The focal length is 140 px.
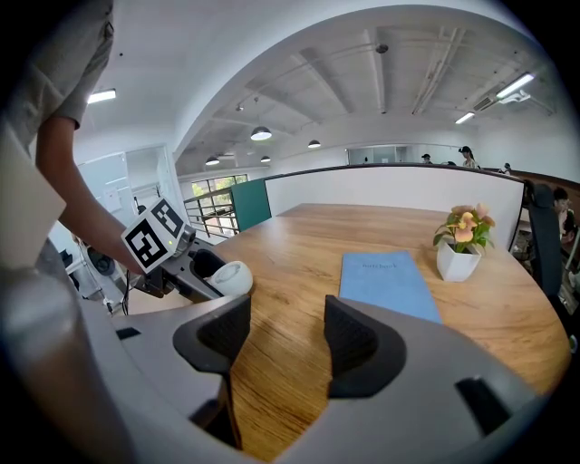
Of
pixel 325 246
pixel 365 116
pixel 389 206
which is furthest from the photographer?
pixel 365 116

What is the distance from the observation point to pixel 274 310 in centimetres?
20.6

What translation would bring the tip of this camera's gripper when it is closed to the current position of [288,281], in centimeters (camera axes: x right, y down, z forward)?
(0.1, 5.5, 16.2)

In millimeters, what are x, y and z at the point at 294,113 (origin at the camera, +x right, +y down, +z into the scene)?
(90, -4005, 3946)

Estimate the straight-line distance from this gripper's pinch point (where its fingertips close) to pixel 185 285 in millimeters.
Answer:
160

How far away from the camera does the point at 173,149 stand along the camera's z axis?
7.614 feet

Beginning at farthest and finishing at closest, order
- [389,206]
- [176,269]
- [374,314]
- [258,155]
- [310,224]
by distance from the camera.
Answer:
[258,155], [389,206], [310,224], [176,269], [374,314]

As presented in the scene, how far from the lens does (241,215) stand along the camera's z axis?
5.370ft

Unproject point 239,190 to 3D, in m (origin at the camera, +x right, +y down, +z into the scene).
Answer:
(-0.593, -0.434, 1.483)

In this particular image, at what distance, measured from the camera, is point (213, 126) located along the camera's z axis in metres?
3.467

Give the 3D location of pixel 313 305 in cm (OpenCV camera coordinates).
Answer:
(3.5, 12.7, 20.6)

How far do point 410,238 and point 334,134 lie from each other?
616.2 centimetres

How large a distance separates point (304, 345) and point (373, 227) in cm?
44.0

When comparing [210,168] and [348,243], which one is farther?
[210,168]

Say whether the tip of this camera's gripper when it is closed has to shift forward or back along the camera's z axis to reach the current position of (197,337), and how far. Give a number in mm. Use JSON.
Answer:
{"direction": "back", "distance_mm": 59}

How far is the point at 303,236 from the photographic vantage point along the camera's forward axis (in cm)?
45.7

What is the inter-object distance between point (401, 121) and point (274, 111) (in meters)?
4.593

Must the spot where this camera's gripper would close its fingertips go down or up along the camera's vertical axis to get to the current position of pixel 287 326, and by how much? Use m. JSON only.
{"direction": "down", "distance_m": 0.091}

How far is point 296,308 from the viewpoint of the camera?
0.205 m

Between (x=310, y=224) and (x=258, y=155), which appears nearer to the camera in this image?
(x=310, y=224)

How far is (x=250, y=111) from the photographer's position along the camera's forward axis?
11.063ft

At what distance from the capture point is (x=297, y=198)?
1013mm

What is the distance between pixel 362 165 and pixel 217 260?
0.814m

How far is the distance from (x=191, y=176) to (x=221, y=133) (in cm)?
197.0

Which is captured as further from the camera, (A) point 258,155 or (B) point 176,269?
(A) point 258,155

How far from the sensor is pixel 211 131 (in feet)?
12.217

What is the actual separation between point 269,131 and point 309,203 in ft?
9.796
